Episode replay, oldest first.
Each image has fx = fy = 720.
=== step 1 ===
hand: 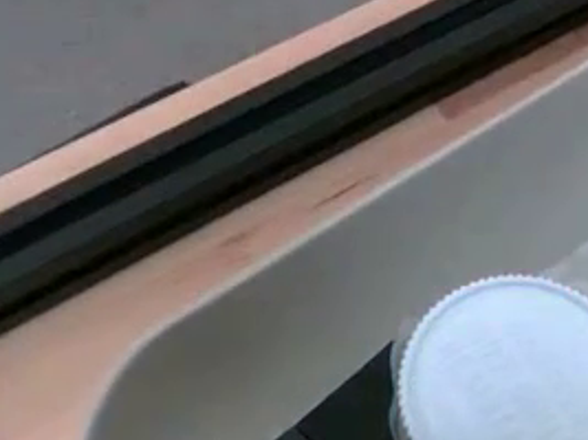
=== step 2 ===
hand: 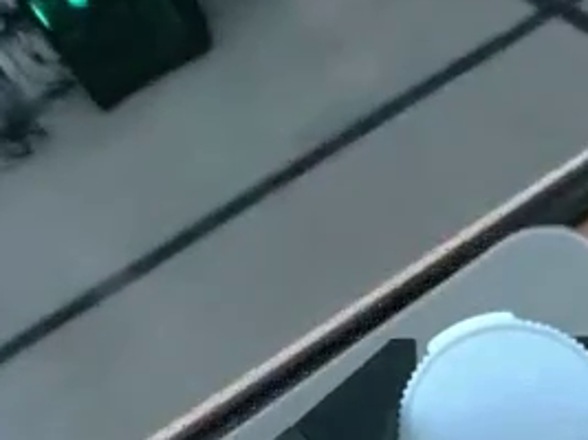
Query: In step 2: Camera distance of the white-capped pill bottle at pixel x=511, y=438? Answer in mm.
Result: 75
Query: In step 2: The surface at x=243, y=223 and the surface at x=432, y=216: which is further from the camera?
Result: surface at x=243, y=223
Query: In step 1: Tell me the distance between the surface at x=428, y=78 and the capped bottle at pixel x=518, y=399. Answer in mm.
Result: 152
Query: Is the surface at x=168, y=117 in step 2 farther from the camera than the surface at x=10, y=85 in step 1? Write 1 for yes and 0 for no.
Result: 1
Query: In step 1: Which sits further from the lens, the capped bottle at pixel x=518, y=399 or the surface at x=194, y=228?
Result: surface at x=194, y=228
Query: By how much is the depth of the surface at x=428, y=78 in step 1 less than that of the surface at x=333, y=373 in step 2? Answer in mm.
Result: 56
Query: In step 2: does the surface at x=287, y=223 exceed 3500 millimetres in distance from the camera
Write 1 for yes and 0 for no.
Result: 0
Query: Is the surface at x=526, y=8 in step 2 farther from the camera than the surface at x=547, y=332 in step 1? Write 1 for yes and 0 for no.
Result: 1
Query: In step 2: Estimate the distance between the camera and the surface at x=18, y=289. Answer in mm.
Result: 2132
